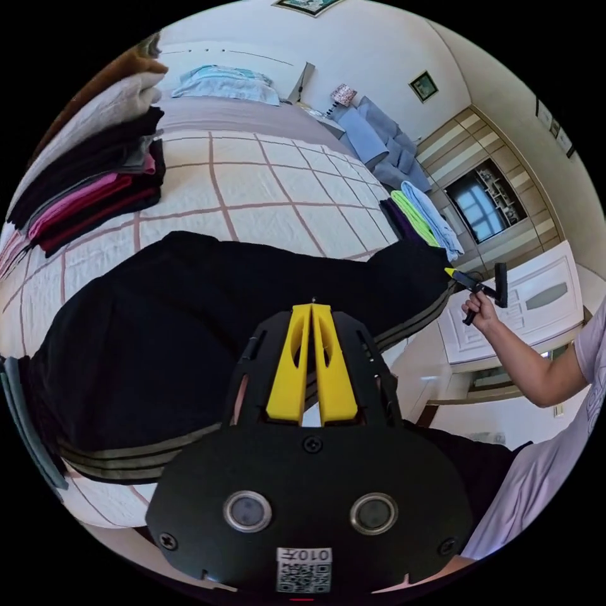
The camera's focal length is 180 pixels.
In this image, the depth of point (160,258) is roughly 0.21 meters.
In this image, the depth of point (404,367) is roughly 1.44 meters.
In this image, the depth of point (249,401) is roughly 0.06 meters.
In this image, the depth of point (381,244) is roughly 0.57 meters.
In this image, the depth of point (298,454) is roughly 0.04 meters.
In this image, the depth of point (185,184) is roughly 0.28 meters.
